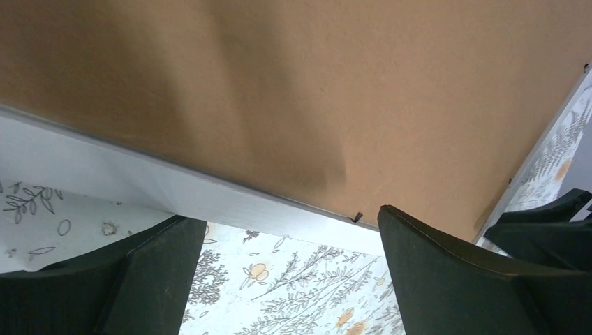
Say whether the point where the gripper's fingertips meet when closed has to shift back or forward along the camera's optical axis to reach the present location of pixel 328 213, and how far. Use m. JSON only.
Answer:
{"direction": "forward", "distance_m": 0.025}

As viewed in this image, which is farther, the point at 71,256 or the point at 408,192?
the point at 408,192

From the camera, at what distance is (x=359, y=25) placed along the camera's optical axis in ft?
0.450

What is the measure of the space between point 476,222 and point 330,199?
221 millimetres

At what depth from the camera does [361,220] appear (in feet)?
0.639

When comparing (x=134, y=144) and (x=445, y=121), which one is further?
(x=445, y=121)

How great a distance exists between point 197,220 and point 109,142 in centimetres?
5.0

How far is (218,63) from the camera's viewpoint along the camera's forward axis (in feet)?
0.371

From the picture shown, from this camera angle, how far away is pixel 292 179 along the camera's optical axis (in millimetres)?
153

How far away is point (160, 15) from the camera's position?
0.317ft

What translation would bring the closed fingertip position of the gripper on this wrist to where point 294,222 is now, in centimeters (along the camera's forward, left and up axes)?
(1.3, -0.1, -0.9)

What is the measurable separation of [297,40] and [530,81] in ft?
0.817

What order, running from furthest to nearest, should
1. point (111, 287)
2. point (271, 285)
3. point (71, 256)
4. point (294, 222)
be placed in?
1. point (271, 285)
2. point (294, 222)
3. point (71, 256)
4. point (111, 287)

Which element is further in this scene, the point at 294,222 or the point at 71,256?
the point at 294,222

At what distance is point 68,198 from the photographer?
11.7cm

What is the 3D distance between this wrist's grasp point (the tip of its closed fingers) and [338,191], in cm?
3.5

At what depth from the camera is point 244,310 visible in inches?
7.83

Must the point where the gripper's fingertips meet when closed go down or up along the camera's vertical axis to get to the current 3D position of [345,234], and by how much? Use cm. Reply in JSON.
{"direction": "down", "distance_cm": 2.1}

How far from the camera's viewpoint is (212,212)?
0.443ft

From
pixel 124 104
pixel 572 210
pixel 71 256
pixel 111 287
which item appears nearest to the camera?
pixel 111 287

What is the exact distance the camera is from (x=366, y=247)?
205 millimetres

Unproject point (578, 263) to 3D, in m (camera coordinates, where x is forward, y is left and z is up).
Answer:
(0.268, -0.253, -0.084)

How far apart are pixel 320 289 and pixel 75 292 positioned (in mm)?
199

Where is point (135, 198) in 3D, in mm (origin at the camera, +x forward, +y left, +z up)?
(115, 63, -11)

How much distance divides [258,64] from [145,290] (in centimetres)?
9.0

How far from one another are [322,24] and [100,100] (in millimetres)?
90

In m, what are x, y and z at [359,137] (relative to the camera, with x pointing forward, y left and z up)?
(0.165, -0.034, 0.018)
